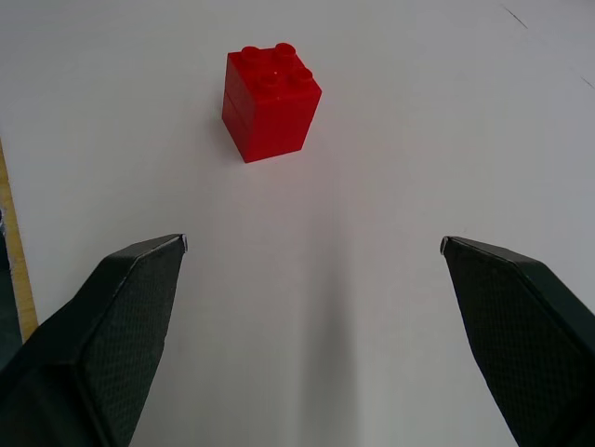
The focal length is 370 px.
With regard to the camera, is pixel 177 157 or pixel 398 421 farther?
pixel 177 157

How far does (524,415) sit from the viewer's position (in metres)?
0.066

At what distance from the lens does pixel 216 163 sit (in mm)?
175

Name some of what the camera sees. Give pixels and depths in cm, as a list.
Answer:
- red cube (271, 101): 15.1 cm

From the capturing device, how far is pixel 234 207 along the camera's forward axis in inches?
6.47

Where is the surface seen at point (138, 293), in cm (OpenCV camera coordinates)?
(-3.0, 1.4, 7.1)

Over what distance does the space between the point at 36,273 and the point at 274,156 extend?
11.2 cm

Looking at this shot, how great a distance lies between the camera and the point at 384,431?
0.130 metres

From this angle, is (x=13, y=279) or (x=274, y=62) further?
(x=274, y=62)

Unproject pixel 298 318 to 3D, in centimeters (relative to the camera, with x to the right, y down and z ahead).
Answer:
(0.2, 3.8, 14.5)

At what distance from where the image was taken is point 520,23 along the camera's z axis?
0.348 metres

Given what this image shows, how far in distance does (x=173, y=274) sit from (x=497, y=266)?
0.074 metres

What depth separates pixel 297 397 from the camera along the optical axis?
0.130 m

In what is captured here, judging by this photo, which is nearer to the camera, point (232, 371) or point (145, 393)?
point (145, 393)

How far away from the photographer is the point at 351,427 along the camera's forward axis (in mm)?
129

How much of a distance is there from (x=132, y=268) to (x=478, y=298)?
0.242ft

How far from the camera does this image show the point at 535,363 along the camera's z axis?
63 millimetres

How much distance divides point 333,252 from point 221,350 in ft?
0.208
